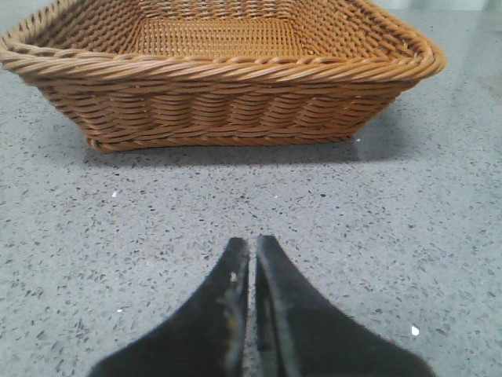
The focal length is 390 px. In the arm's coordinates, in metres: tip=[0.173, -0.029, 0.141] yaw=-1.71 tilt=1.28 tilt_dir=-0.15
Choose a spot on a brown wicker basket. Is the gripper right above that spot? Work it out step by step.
Brown wicker basket: pixel (220, 79)
Where the gripper would land: (241, 347)
Gap right in the image ≈ -0.015 m
Gap up in the image ≈ 0.102 m
Image right, in the arm's axes = (cos(yaw), sin(yaw)) = (cos(-1.71), sin(-1.71)) = (-0.139, -0.990)
Image up, in the arm's axes = (-sin(yaw), cos(yaw)) = (0.990, -0.139)
Move = gap right × image right + gap up × image up = -0.015 × (-0.139, -0.990) + 0.102 × (0.990, -0.139) = (0.103, 0.001) m
Goal = tip + move = (0.173, -0.029) + (0.103, 0.001) = (0.276, -0.028) m
Length of the move = √(0.103² + 0.001²) = 0.103 m
Lined up (within 0.02 m)? 0.103 ≥ 0.02, so no
